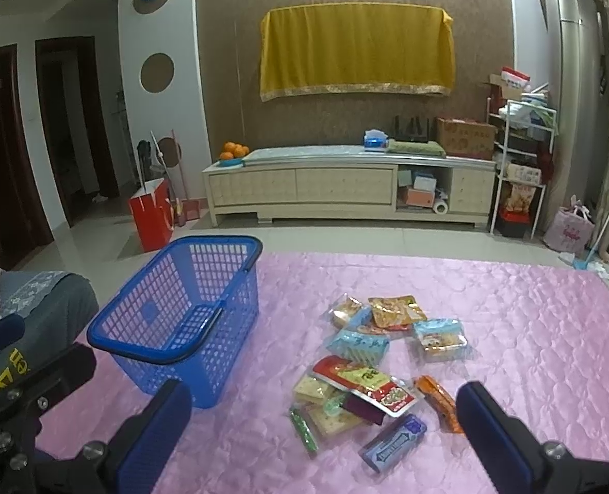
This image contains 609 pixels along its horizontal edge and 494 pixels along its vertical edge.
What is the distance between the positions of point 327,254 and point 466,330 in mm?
335

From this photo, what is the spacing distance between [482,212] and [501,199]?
5.83 inches

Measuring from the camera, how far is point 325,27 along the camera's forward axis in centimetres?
154.4

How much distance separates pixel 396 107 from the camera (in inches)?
69.69

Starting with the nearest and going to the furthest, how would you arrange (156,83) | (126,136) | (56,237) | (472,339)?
(472,339) → (156,83) → (56,237) → (126,136)

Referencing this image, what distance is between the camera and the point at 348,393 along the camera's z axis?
335 mm

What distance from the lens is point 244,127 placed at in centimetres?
201.9

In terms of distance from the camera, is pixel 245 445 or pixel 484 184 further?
pixel 484 184

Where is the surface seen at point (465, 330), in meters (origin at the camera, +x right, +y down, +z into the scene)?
(0.254, 0.126, 0.439)

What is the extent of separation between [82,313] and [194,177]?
5.411 ft

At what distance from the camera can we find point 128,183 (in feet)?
10.736

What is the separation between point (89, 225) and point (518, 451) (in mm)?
3227

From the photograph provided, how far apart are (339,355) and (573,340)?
1.362ft

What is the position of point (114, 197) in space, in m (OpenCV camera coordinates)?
(-2.226, -0.656, 3.199)

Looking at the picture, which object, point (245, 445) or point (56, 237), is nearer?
point (245, 445)

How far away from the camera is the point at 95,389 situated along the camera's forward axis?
37.9 cm

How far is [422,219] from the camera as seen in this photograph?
1.740m

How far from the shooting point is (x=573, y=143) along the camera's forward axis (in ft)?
4.008

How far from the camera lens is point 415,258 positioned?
0.635 m

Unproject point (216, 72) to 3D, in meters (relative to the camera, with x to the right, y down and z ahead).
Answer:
(-0.600, -1.199, 1.856)

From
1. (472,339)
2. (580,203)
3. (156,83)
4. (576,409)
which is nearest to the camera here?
(576,409)

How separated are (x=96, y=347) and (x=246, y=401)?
0.201 m

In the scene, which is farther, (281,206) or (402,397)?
(281,206)
